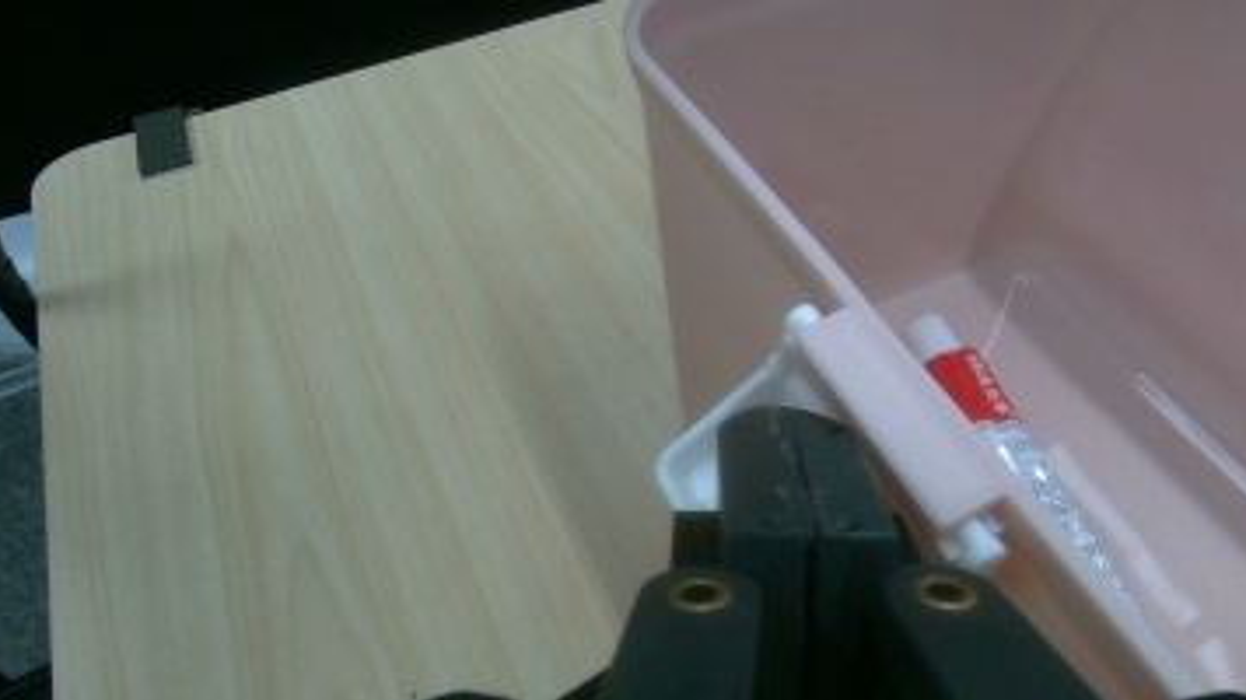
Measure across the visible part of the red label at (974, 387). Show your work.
Real span ≈ 2.4 cm
Endpoints: (947, 355), (999, 417)
Span in the image = sqrt((999 - 947)^2 + (417 - 355)^2) = 81 px
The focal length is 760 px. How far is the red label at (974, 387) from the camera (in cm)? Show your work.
Depth = focal length * real span / span in the image = 760 * 2.4 / 81 = 22.5 cm
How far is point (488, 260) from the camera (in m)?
0.285
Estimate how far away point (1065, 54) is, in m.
0.220
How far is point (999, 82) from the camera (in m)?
0.219
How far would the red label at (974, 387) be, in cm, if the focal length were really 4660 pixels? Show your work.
Depth = focal length * real span / span in the image = 4660 * 2.4 / 81 = 138.1 cm
